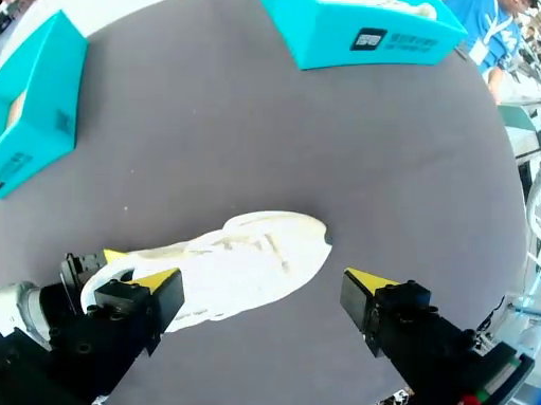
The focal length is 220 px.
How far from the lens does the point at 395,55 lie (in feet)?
0.970

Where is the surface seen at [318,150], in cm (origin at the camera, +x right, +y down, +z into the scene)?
(6.6, -7.1, 29.8)

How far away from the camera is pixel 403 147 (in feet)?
1.021

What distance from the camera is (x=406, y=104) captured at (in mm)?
320

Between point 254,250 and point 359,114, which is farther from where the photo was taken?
point 359,114

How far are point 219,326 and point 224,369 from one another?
0.271ft

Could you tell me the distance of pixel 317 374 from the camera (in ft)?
0.890

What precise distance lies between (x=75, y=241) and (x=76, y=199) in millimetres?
71

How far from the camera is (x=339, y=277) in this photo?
286 mm

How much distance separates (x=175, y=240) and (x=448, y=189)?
1.511 feet

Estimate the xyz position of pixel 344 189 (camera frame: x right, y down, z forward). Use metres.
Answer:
(0.103, -0.017, 0.297)

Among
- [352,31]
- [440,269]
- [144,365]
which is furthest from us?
[440,269]

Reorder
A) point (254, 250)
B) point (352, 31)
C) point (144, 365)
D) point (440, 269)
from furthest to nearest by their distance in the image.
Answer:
1. point (440, 269)
2. point (144, 365)
3. point (352, 31)
4. point (254, 250)

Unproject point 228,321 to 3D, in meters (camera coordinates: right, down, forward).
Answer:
(-0.056, 0.165, 0.270)

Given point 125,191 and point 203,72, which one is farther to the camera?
point 203,72

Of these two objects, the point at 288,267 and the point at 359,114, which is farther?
the point at 359,114

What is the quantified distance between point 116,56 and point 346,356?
675 mm

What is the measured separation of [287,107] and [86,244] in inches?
15.00

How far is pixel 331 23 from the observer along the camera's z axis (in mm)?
207

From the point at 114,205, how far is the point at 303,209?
27.1 cm

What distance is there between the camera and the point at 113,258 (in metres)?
0.220

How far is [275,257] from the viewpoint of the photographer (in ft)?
0.677

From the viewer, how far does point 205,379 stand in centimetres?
25.8
